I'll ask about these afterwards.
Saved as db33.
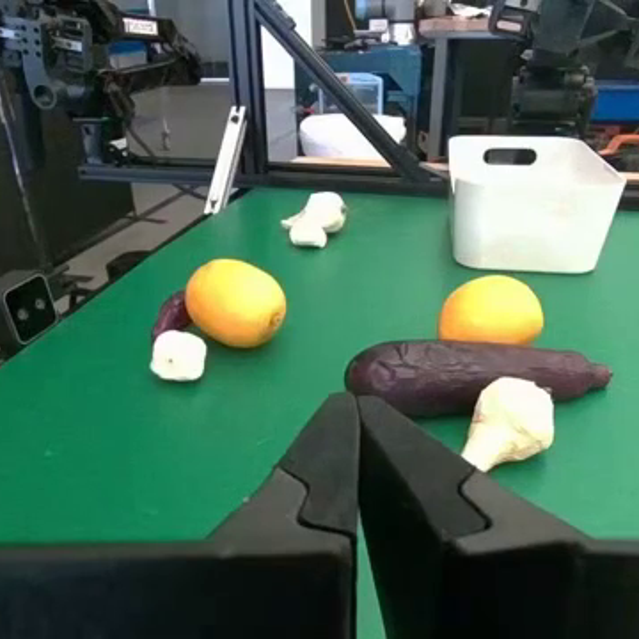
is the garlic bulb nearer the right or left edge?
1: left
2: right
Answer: 2
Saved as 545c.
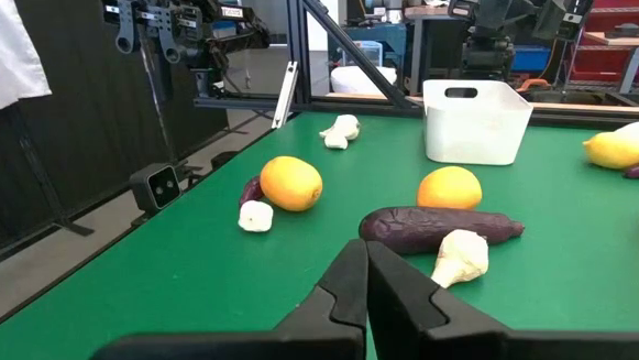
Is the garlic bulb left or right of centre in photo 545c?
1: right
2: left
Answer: 1
